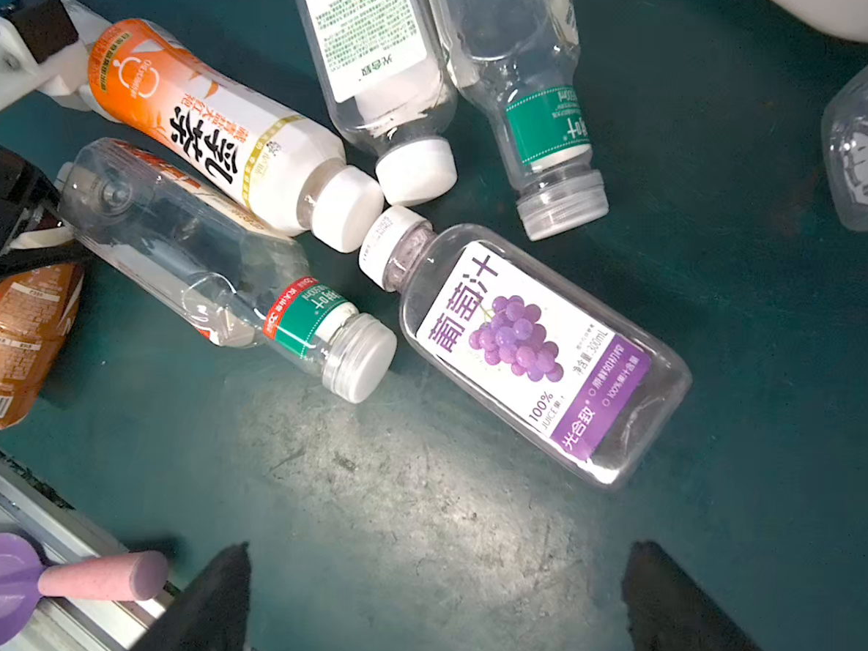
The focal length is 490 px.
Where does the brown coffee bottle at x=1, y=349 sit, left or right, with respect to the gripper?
The answer is left.
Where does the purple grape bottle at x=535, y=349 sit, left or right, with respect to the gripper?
The answer is right.
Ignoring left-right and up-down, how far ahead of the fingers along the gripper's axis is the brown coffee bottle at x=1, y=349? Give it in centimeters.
19.3 centimeters or so.
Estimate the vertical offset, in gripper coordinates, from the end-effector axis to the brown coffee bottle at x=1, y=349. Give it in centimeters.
It's 7.8 centimeters down.
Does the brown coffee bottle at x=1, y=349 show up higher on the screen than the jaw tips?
Yes.
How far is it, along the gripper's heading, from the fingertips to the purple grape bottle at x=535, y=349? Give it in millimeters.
About 123 millimeters, forward only.
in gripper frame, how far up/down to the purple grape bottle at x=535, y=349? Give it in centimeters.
Move 3.4 centimeters down.
